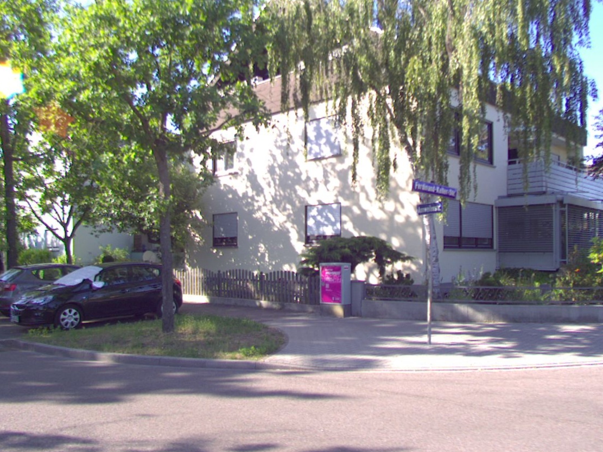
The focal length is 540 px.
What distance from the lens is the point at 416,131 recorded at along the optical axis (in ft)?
39.9

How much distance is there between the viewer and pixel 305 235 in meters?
18.0

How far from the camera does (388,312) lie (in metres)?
12.3

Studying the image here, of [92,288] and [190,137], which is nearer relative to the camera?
[190,137]

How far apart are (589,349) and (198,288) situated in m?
11.6

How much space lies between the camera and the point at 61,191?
27356 millimetres

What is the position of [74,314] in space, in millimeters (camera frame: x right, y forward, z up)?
(-5061, 12069, -1934)

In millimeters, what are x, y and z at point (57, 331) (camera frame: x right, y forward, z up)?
(-5454, 12084, -2289)

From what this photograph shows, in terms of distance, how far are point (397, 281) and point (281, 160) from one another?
20.3 feet

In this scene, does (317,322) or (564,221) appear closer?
(317,322)

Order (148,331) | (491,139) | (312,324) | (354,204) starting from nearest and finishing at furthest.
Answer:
(148,331)
(312,324)
(354,204)
(491,139)

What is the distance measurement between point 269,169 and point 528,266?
30.7ft

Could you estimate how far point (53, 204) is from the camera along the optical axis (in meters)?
26.6

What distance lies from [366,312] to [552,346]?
4530 millimetres

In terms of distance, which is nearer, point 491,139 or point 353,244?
point 353,244

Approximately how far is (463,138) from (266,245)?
9.46 meters

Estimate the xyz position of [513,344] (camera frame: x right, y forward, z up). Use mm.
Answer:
(3654, 9246, -1996)

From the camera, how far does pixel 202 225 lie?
22.0 meters

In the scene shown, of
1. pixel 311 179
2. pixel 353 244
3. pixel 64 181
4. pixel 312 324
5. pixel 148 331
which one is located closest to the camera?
pixel 148 331

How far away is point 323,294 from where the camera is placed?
13114 millimetres

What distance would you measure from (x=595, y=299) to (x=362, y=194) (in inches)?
278

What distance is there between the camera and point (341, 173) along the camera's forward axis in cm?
1701

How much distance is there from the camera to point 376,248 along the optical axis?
535 inches
